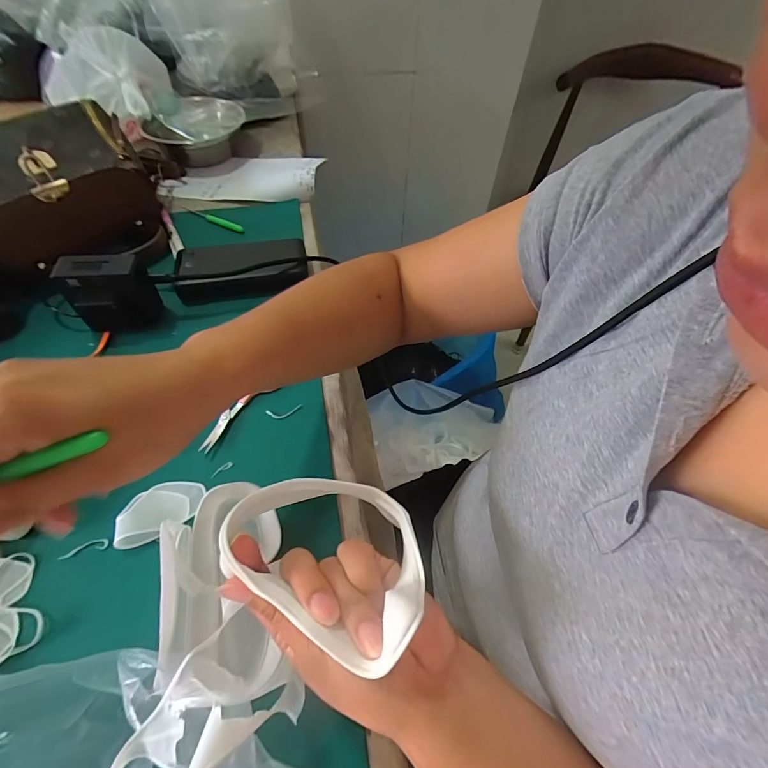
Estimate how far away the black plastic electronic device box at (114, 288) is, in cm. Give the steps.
Opposite edges: (57, 288), (157, 289)
True span ≈ 10.5 cm
Span in the image = √((157 − 57)² + (289 − 288)²) = 100 px
Focal length ≈ 390 px
Depth = focal length × true span / span in the image = 390 × 10.5 / 100 = 41.0 cm
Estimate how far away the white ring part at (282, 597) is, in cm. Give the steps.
Opposite edges: (241, 499), (415, 632)
True span ≈ 12.3 cm
Span in the image = √((415 − 241)² + (632 − 499)²) = 219 px
Depth = focal length × true span / span in the image = 390 × 12.3 / 219 = 21.9 cm
